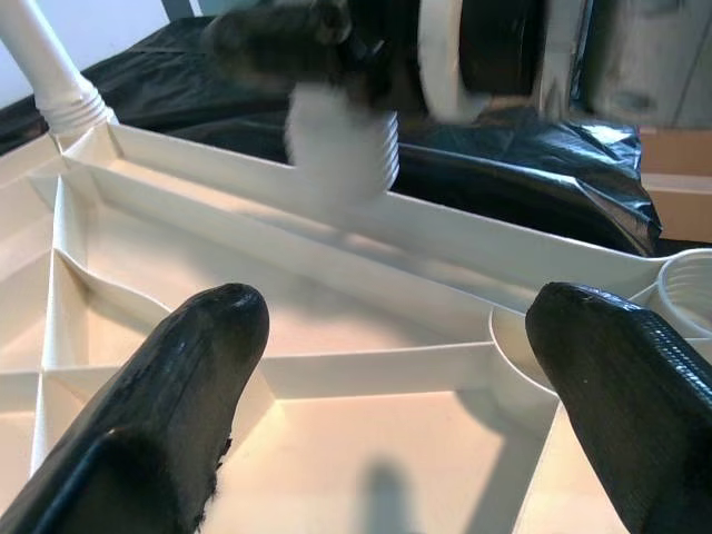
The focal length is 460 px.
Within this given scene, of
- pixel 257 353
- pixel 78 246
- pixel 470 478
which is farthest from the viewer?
pixel 78 246

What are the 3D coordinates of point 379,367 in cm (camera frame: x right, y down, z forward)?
(0.8, 4.3, 18.8)

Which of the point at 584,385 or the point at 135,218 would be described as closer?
the point at 584,385

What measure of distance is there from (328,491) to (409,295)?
0.294 feet

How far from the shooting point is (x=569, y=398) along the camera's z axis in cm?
8.7

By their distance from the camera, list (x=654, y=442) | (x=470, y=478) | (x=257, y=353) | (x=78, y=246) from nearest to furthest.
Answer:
(x=654, y=442) < (x=257, y=353) < (x=470, y=478) < (x=78, y=246)

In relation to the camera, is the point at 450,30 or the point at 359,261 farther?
the point at 359,261

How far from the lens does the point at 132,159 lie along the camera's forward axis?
352 mm

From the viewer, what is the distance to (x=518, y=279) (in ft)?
0.703

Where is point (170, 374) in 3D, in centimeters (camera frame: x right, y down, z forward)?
(-2.7, 1.6, 6.4)

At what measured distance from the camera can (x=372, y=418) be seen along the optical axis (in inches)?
7.54

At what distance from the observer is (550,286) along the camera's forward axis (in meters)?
0.096

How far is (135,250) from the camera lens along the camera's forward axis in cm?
28.6

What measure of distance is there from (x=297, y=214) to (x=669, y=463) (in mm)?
241

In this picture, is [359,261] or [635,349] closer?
[635,349]

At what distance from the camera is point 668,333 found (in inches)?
2.69

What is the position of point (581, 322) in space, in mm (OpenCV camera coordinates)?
(40, 10, 82)

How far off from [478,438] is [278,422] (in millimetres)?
84

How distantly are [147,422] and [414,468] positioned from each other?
0.141m

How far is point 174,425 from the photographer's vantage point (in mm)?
61

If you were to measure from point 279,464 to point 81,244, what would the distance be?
207 mm

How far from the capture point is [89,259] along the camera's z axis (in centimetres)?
28.8

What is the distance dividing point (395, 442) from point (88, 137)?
1.025 feet
